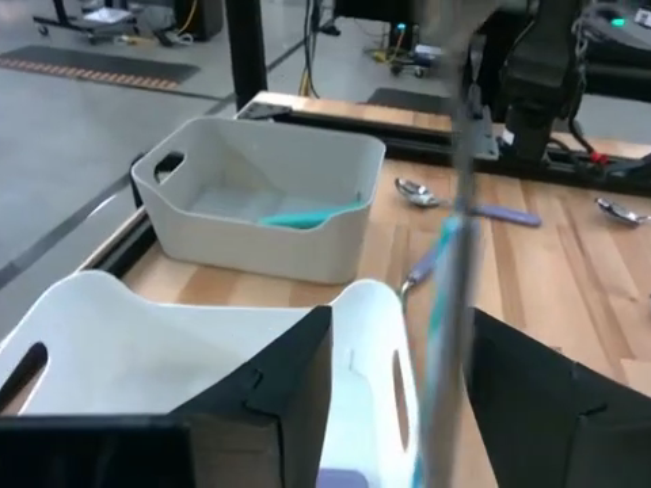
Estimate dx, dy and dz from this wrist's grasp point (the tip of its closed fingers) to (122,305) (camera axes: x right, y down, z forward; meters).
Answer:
(-0.137, 0.016, 0.157)

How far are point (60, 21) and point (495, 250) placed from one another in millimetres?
4413

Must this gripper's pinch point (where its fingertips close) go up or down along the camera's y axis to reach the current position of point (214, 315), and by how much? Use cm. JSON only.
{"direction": "down", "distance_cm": 2.3}

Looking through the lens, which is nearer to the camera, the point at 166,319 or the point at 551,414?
the point at 551,414

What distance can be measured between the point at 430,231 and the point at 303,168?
144 millimetres

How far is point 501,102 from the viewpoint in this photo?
52.5 cm

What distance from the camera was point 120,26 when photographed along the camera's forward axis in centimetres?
377.6

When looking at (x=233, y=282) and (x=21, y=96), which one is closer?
(x=233, y=282)

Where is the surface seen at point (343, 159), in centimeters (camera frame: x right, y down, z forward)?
(1.9, -8.3, 43.2)

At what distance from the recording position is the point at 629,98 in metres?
0.773

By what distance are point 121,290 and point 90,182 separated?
6.835ft

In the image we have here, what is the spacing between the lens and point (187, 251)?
38.1cm

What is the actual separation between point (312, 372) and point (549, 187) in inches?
20.95

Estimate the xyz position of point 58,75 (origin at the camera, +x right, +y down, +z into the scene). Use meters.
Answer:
(-1.815, -1.154, 3.125)

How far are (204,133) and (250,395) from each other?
415 mm

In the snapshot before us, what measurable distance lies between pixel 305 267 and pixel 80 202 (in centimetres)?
191.2

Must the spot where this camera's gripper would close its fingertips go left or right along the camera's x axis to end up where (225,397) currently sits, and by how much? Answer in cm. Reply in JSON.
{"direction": "left", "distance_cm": 3.2}

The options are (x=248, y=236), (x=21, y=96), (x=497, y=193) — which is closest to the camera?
(x=248, y=236)

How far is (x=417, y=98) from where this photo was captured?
319.0 cm

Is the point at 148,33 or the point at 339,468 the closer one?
the point at 339,468

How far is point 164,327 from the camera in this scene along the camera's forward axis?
0.902 ft

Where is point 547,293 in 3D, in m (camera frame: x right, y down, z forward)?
(0.196, 0.044, 0.373)

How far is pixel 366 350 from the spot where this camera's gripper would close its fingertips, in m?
0.171

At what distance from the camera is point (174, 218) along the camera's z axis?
1.181ft

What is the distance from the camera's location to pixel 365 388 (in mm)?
283

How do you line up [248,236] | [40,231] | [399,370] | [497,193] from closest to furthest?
[399,370] → [248,236] → [497,193] → [40,231]

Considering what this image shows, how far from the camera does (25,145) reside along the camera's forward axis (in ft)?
7.639
